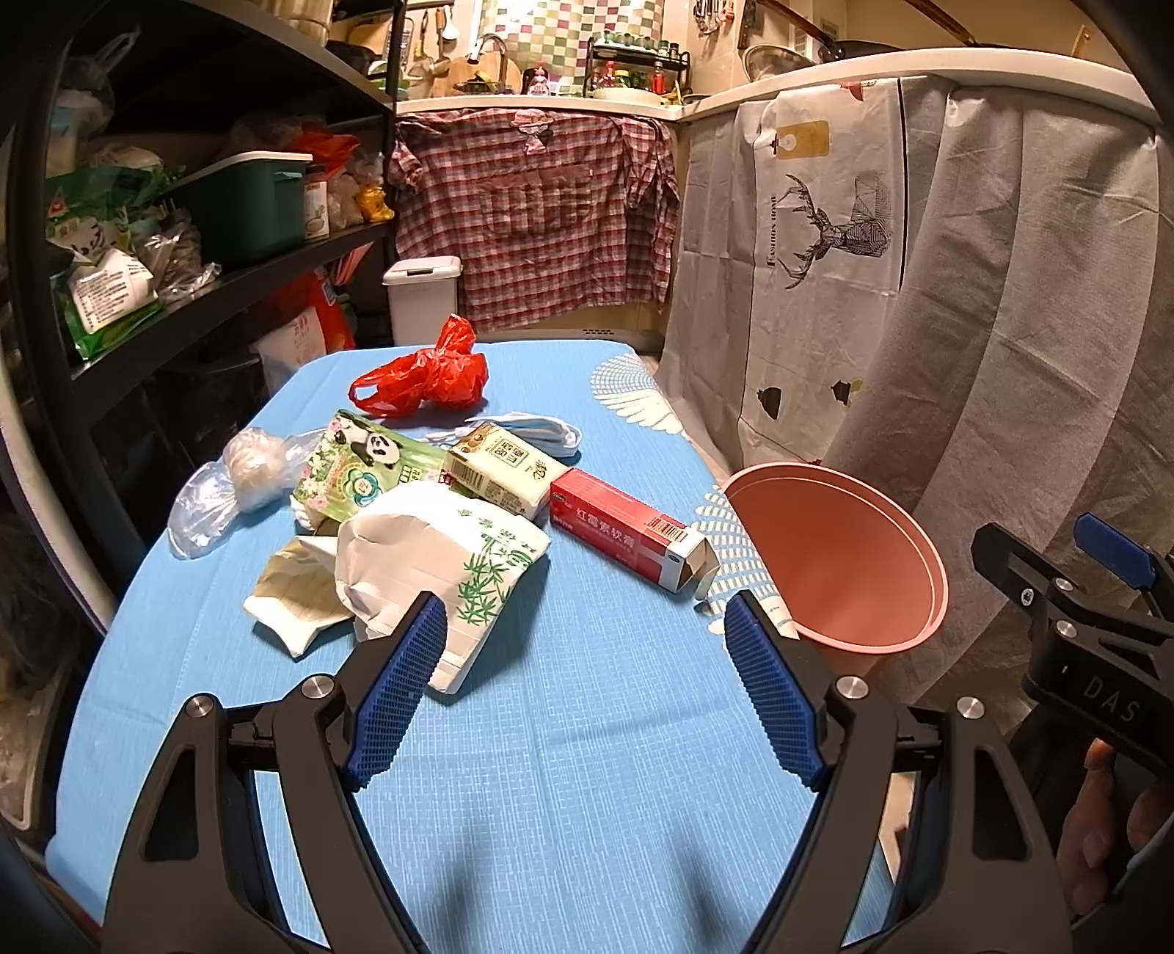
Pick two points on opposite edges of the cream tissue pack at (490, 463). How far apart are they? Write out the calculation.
True size ≈ 7.4 cm
Opposite edges: (455, 444), (549, 497)
Size in the image = sqrt((549 - 455)^2 + (497 - 444)^2) = 108 px
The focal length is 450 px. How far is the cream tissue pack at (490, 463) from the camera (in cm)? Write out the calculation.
Depth = focal length * true size / size in the image = 450 * 7.4 / 108 = 30.8 cm
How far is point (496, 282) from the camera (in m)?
1.194
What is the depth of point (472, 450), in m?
0.303
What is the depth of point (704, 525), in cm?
31.5
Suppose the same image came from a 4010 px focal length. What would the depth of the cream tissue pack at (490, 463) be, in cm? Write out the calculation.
Depth = focal length * true size / size in the image = 4010 * 7.4 / 108 = 274.8 cm
